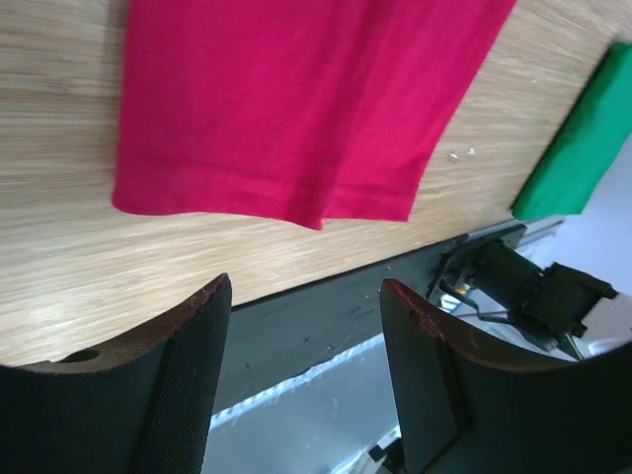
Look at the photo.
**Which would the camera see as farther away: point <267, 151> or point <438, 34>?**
Point <438, 34>

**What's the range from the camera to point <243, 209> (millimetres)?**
197 mm

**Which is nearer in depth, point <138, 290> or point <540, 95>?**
Point <138, 290>

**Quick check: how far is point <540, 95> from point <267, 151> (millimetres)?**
293 mm

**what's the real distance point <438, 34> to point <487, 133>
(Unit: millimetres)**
135 mm

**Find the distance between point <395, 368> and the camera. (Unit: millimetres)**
125 mm

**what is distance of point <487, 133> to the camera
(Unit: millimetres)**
326 mm

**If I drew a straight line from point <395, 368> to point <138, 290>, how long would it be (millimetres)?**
131 mm

